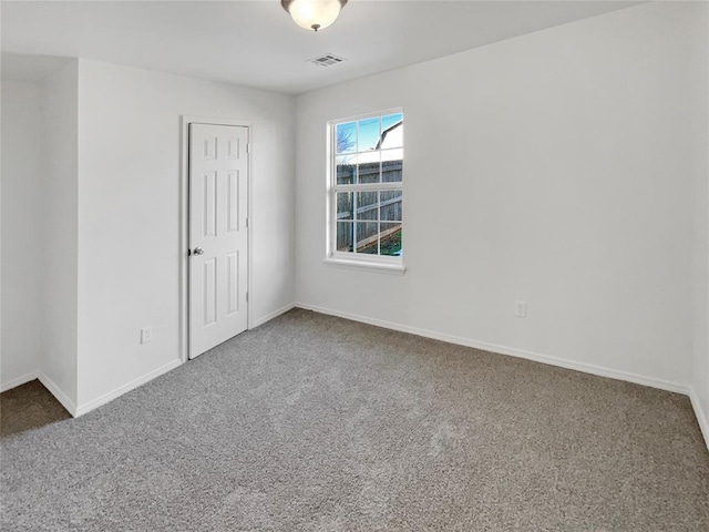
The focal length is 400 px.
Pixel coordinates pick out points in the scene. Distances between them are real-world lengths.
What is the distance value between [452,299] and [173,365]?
2.43 meters

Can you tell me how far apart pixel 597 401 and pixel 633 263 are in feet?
3.15

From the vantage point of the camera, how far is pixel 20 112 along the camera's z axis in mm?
3014

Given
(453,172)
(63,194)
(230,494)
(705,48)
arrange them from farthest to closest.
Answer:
(453,172) → (63,194) → (705,48) → (230,494)

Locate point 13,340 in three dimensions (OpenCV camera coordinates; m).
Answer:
(-2.71, 0.60, 3.16)

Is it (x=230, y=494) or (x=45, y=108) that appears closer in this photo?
(x=230, y=494)

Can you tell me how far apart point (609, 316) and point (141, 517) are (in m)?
3.02

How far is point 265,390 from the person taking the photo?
9.13ft

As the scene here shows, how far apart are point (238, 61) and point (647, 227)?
316 cm

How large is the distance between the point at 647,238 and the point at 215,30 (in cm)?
309

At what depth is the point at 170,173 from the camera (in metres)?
3.18

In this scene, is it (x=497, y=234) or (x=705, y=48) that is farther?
(x=497, y=234)

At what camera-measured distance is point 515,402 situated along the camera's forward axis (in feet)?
8.35

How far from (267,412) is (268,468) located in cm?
54

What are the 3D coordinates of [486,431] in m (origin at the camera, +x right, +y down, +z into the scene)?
(0.75, 0.94, 2.24)

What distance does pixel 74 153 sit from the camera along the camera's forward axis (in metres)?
2.63

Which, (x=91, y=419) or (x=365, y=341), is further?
(x=365, y=341)

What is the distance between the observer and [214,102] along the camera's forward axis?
3.53 meters

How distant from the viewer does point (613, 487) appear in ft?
5.86

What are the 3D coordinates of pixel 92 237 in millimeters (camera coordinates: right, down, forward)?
(-1783, -192, 2699)

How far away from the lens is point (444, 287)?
358cm

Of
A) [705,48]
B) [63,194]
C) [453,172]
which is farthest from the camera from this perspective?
[453,172]

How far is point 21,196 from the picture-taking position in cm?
307
